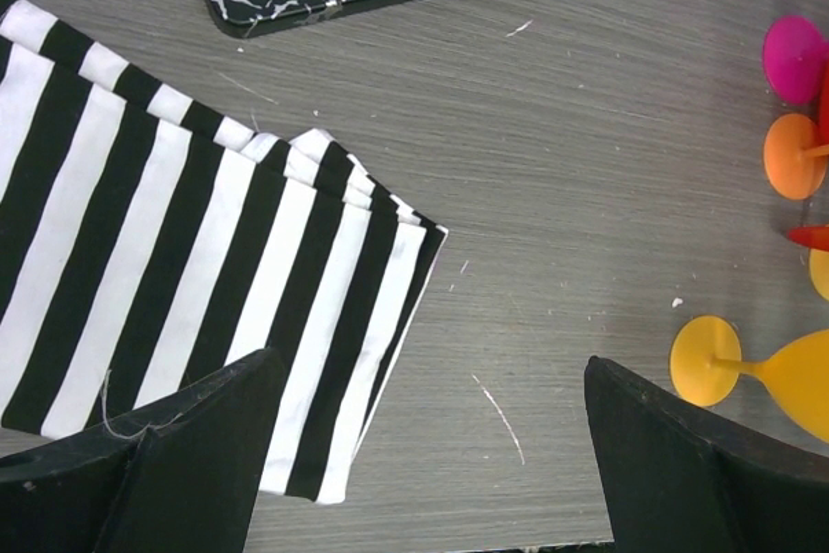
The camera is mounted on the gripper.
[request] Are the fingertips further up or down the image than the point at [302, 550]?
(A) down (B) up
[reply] B
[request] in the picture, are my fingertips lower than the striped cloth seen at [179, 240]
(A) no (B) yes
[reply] B
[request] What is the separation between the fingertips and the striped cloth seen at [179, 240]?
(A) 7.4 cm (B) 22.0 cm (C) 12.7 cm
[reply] B
